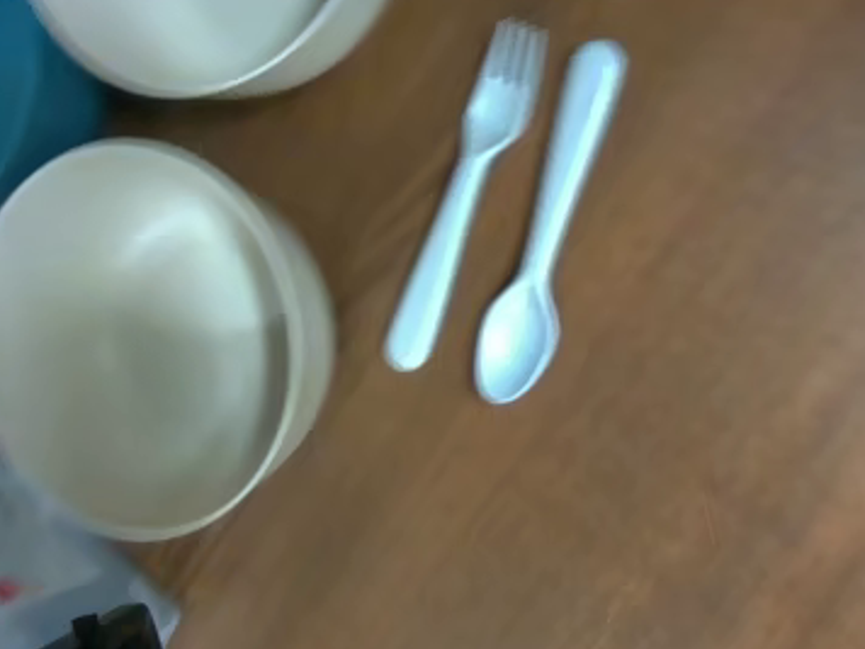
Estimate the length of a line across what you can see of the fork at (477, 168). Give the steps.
Physical size ≈ 16.4 cm
Edges: (404, 369), (529, 27)
Size in the image = √((529 - 404)² + (369 - 27)²) = 364 px
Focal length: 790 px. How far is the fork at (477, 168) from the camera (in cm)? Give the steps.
Distance = focal length · physical size / size in the image = 790 · 16.4 / 364 = 35.6 cm
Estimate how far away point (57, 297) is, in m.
0.378
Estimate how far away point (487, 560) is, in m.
0.375
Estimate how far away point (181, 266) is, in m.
0.396
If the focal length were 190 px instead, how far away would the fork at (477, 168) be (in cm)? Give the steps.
Distance = focal length · physical size / size in the image = 190 · 16.4 / 364 = 8.6 cm
